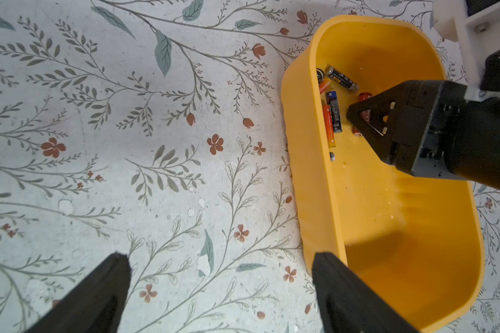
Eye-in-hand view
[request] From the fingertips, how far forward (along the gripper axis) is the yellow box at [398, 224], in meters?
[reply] ~0.124 m
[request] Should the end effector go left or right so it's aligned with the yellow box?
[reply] right
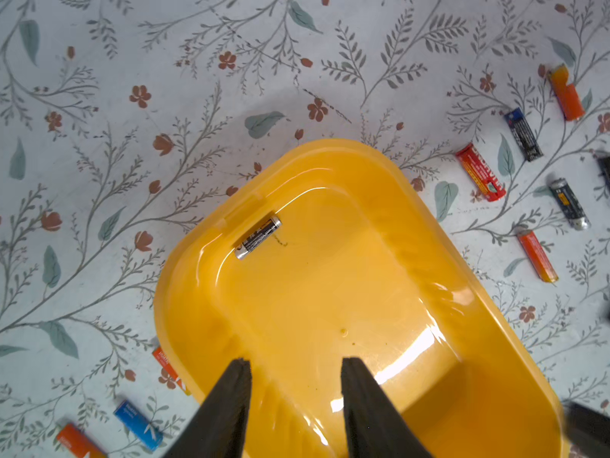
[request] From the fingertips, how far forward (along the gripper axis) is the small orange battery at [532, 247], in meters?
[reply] ~0.114 m
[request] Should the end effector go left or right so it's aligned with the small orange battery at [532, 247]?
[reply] right
